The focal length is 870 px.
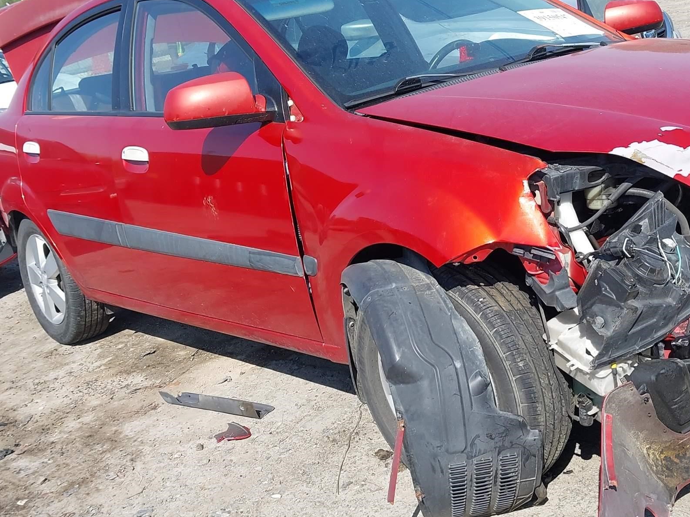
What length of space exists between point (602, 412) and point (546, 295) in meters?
0.35

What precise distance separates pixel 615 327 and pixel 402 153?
0.86 m

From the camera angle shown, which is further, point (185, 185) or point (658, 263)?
point (185, 185)

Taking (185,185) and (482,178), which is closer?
(482,178)

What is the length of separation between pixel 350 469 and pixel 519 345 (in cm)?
98

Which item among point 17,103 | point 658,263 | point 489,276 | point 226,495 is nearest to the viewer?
point 658,263

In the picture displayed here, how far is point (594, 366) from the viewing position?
232 centimetres

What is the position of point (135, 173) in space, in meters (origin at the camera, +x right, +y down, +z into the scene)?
(-0.89, -0.36, 3.80)

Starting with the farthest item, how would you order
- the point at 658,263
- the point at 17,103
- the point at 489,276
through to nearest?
1. the point at 17,103
2. the point at 489,276
3. the point at 658,263

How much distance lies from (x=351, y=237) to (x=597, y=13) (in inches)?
120

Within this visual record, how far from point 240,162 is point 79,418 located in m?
1.70

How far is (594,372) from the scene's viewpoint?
2.34 meters

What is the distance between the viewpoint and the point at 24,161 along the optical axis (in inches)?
186

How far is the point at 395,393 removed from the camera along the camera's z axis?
2.52m

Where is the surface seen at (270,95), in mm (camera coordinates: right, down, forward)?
(-265, -589, 3151)

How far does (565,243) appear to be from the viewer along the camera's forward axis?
235 cm

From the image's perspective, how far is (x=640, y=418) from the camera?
2.33 metres

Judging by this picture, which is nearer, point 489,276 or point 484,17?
point 489,276

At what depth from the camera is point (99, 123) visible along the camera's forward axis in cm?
406

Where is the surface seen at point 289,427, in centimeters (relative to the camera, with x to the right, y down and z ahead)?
(-22, 69, 359)

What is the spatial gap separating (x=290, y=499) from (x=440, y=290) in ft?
3.35

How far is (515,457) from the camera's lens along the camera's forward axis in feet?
8.13

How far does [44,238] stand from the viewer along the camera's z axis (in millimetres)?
4928
